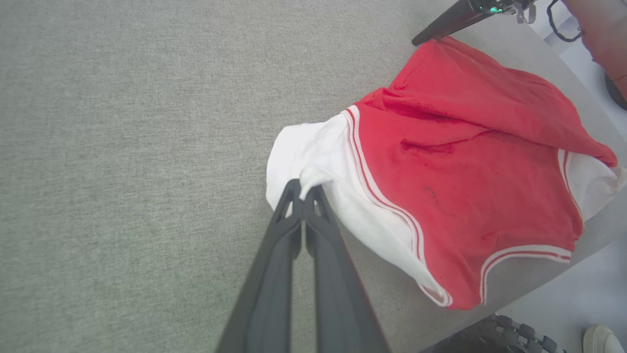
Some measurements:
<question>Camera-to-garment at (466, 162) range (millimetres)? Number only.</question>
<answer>235</answer>
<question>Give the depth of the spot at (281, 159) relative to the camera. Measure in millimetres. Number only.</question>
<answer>165</answer>
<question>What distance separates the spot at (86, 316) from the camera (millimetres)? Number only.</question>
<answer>126</answer>
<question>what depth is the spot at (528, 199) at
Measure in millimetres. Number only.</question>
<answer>243</answer>
